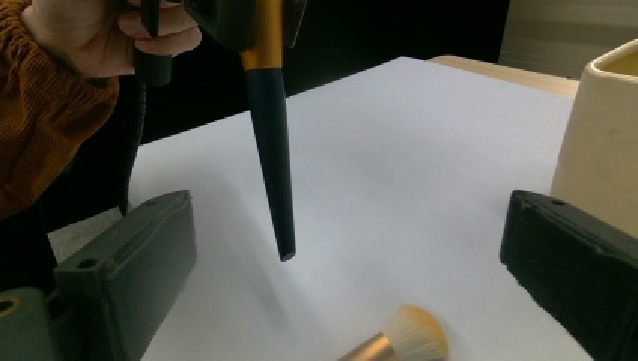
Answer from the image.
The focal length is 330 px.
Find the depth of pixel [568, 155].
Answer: approximately 20.8 centimetres
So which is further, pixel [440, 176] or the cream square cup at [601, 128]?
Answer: pixel [440, 176]
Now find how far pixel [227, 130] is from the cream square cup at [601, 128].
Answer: approximately 42.4 centimetres
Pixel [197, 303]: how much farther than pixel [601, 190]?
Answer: approximately 4.0 centimetres
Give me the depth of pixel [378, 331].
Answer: approximately 19.5 centimetres
